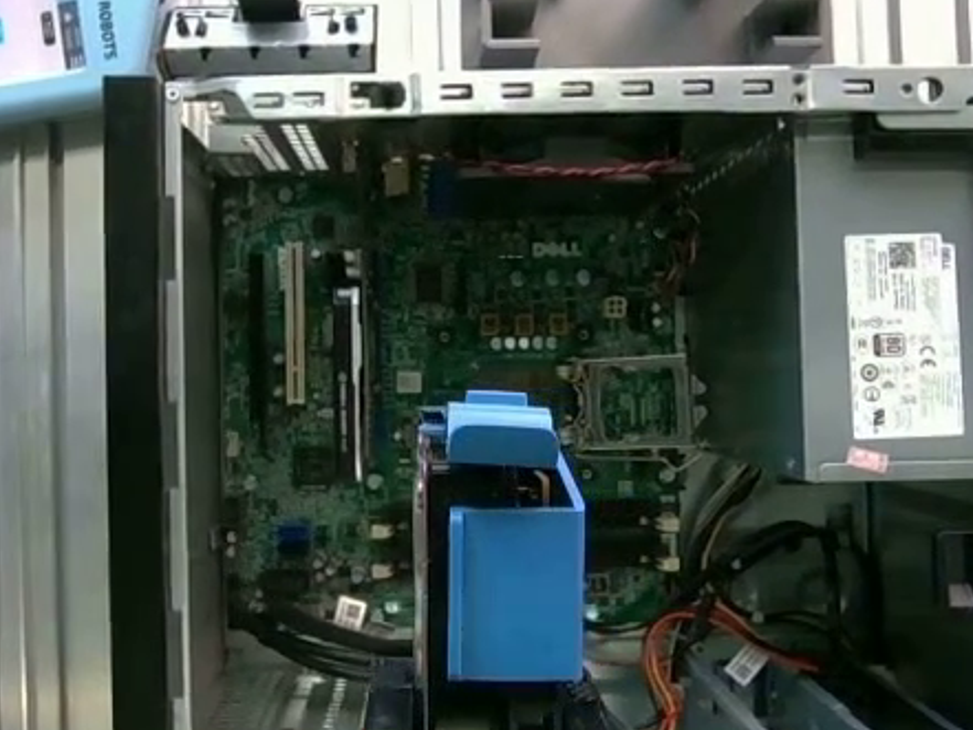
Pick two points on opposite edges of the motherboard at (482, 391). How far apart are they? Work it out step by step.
Actual size ≈ 24.6 cm
Endpoints: (223, 396), (691, 388)
Apparent size = sqrt((691 - 223)^2 + (396 - 388)^2) = 468 px
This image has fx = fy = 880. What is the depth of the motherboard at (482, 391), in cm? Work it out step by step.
Distance from the camera = focal length * actual size / apparent size = 880 * 24.6 / 468 = 46.3 cm
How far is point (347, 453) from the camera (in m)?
0.397
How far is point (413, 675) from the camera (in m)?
0.146
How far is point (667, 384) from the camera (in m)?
0.466
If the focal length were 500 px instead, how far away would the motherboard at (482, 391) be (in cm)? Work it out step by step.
Distance from the camera = focal length * actual size / apparent size = 500 * 24.6 / 468 = 26.3 cm
